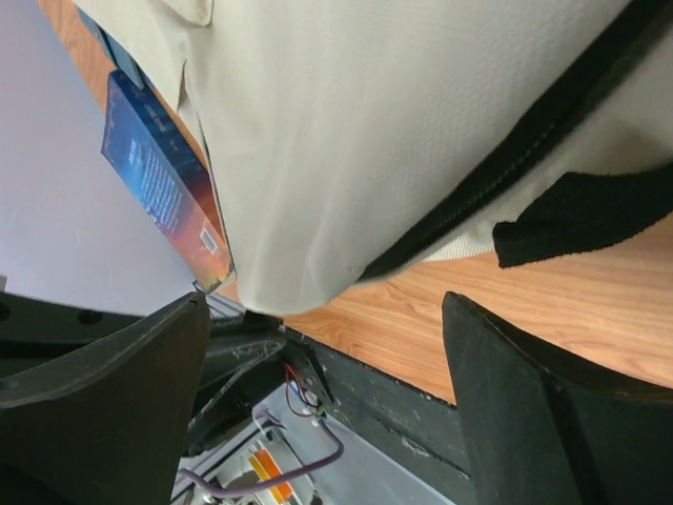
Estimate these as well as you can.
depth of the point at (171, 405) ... 11 cm
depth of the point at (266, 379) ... 49 cm
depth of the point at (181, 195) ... 42 cm
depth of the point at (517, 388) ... 9 cm
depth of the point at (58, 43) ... 63 cm
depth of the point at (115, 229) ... 69 cm
